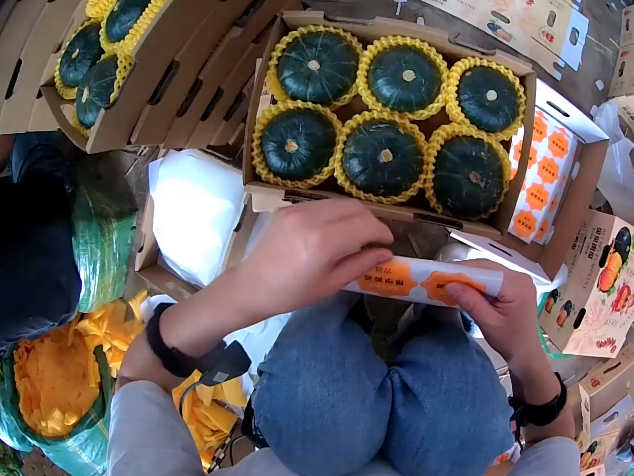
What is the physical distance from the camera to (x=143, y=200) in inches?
27.21

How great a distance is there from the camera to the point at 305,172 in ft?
1.056

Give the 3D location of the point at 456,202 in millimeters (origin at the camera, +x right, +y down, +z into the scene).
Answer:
(154, -42, 296)

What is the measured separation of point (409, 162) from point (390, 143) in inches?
1.13

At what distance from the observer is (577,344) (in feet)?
1.282

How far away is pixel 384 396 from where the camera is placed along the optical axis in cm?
21.7

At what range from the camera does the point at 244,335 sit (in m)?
0.690

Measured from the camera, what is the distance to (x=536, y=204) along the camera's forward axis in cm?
48.1

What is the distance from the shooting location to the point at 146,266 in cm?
69.2

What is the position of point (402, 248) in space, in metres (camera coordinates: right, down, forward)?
(0.178, 0.020, 0.587)

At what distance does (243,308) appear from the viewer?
21.9 centimetres

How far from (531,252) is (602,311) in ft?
0.729

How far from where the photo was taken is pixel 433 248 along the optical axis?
0.562 meters

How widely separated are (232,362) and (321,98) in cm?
30.5

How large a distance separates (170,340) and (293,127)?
0.247 m

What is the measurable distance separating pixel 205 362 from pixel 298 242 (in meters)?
0.183

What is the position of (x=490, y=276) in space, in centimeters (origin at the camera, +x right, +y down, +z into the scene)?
(14.1, 3.0, 20.6)

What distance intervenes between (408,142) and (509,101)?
0.133 meters
